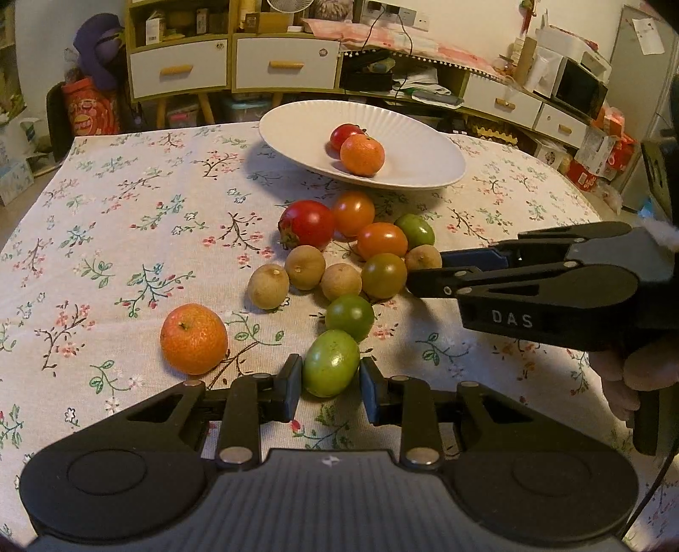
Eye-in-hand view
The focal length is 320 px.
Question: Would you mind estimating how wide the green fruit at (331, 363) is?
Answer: approximately 24 millimeters

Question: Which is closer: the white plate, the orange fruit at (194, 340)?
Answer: the orange fruit

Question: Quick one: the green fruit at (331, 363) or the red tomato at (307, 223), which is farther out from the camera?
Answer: the red tomato

